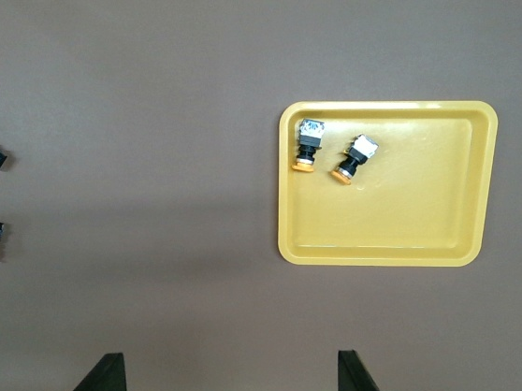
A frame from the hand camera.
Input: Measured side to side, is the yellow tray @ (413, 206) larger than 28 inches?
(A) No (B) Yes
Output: (A) No
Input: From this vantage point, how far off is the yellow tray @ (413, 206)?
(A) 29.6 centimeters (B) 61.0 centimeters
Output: (B) 61.0 centimeters
